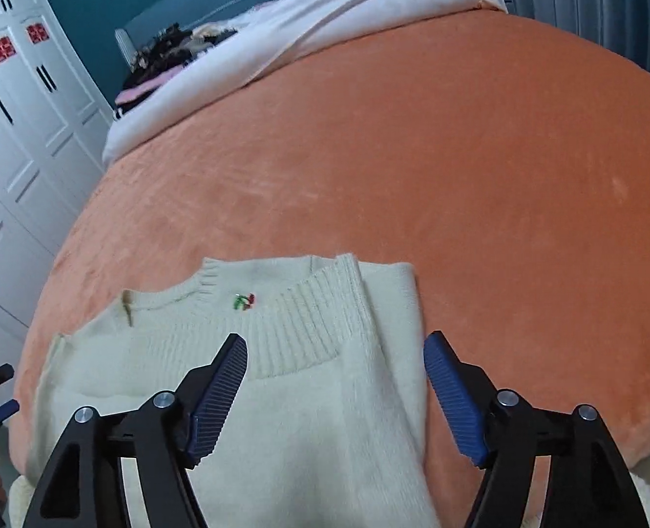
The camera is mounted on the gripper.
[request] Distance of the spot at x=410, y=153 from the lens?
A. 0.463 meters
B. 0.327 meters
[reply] B. 0.327 meters
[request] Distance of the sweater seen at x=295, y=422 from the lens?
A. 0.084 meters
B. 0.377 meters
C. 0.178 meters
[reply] C. 0.178 meters
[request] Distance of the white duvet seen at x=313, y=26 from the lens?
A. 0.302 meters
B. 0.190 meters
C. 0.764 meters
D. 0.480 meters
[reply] C. 0.764 meters
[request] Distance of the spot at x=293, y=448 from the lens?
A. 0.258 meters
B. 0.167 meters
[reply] B. 0.167 meters
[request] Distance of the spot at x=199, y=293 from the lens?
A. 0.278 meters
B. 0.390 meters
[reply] A. 0.278 meters
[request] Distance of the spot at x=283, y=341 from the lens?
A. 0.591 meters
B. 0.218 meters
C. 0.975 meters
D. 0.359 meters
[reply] B. 0.218 meters
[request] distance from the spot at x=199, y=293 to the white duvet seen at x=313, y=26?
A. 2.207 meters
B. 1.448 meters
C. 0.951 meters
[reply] C. 0.951 meters
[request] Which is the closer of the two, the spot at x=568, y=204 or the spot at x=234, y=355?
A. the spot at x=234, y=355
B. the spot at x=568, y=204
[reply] A. the spot at x=234, y=355
